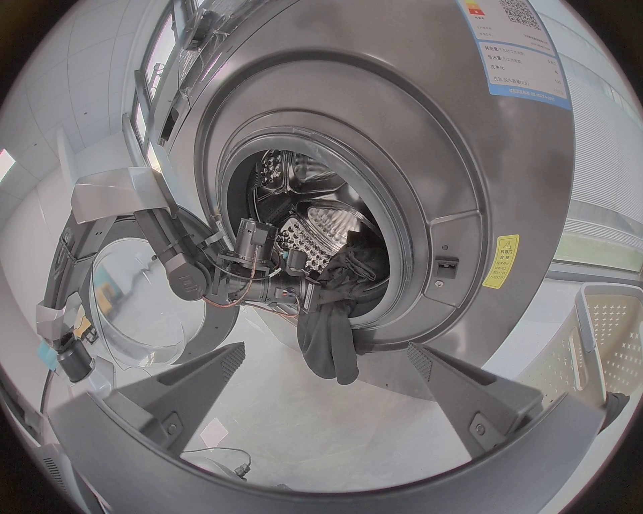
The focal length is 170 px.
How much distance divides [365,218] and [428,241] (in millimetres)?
354

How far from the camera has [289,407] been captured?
42.7cm

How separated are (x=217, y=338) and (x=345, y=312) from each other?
1.173 feet

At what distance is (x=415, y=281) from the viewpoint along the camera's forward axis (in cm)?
16.8

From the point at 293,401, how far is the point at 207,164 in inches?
25.48

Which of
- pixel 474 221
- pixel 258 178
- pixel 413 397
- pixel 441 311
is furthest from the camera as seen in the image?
pixel 413 397

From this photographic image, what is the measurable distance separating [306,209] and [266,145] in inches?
16.82

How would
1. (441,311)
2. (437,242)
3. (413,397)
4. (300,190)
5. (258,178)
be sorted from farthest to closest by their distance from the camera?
(300,190), (413,397), (258,178), (441,311), (437,242)

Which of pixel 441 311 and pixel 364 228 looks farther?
pixel 364 228

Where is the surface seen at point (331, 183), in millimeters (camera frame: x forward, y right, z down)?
(467, 24, -205)

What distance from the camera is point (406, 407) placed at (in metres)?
0.343

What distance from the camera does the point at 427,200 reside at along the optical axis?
4.73 inches

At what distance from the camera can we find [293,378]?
0.508 metres

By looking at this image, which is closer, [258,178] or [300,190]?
[258,178]

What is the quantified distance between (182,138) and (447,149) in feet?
1.214

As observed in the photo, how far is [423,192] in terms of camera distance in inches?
4.68

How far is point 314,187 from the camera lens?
19.93 inches

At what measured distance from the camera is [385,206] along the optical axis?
13.7cm

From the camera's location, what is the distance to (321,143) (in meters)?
0.132

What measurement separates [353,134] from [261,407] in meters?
0.710

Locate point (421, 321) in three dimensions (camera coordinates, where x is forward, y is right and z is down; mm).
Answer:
(199, 128, 85)

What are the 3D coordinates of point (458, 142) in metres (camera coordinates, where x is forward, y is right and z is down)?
(0.081, 0.087, -0.073)
